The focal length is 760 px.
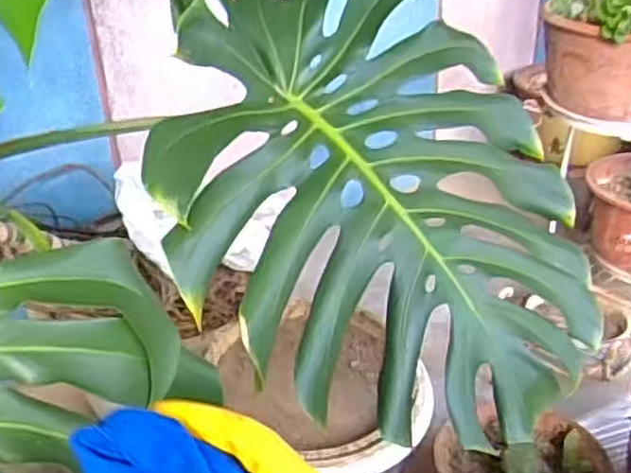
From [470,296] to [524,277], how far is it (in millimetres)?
72

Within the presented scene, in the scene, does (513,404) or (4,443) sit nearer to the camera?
(4,443)

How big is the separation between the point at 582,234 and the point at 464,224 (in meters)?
1.25

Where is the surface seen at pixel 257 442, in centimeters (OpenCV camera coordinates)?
(-2.9, 10.3, 37.2)

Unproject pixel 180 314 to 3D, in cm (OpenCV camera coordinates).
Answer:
(-21.1, 12.2, 116.9)

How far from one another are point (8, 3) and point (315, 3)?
28.9 cm

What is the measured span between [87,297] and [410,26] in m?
0.41

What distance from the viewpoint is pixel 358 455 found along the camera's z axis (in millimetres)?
848

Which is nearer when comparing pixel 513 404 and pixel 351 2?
pixel 513 404

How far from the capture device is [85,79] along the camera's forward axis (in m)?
1.33

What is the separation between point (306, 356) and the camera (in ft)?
2.02

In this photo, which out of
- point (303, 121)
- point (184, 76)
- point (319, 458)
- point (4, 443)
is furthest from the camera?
point (184, 76)

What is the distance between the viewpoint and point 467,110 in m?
0.74

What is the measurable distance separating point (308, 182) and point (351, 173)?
3.8cm

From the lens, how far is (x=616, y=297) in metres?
1.55

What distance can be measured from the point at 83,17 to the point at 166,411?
41.71 inches

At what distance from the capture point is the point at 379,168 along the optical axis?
67.0cm

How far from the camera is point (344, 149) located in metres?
0.67

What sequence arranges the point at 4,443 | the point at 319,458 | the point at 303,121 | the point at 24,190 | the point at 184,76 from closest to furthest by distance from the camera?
1. the point at 4,443
2. the point at 303,121
3. the point at 319,458
4. the point at 24,190
5. the point at 184,76

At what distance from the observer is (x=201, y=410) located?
38.9 centimetres

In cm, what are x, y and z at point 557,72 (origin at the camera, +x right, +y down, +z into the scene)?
(38.1, -25.8, 122.6)

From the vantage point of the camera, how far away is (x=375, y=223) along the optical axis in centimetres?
64.6

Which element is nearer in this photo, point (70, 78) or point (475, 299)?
point (475, 299)
